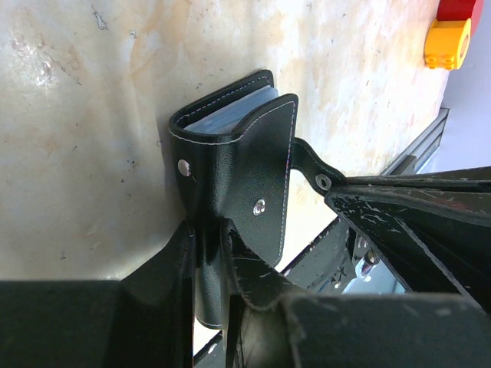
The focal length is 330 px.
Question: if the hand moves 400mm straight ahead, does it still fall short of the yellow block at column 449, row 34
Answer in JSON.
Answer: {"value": false}

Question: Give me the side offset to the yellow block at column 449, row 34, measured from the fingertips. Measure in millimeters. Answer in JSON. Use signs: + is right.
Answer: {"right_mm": 257}

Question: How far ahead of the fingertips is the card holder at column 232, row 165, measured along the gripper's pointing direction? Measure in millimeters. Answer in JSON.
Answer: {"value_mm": 5}

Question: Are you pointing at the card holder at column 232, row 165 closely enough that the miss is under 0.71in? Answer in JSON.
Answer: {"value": false}

